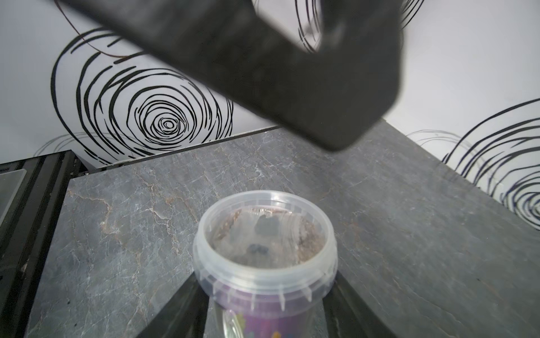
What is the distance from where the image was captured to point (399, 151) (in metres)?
0.43

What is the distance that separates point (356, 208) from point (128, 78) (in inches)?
17.96

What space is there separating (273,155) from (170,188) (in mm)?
203

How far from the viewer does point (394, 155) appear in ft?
1.38

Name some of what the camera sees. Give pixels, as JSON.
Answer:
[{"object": "purple-labelled seed jar", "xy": [264, 248]}]

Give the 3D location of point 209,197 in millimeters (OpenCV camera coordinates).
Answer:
(-94, 47, 322)

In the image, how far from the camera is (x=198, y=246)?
8.2 cm

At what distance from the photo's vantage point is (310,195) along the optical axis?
33.7cm

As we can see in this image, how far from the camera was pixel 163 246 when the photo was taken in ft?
0.87

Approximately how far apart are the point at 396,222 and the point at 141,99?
0.51m

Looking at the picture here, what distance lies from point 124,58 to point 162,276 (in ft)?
1.08

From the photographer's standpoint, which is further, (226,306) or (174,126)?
(174,126)

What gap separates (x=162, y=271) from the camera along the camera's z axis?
24.5 cm

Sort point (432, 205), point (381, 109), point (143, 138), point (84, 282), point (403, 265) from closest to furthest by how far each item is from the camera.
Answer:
point (381, 109) < point (84, 282) < point (403, 265) < point (432, 205) < point (143, 138)

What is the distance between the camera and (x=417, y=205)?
33.4cm

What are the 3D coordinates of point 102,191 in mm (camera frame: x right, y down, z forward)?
(-272, 37, 317)

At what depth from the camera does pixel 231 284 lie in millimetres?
68

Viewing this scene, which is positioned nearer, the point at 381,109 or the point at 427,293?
the point at 381,109
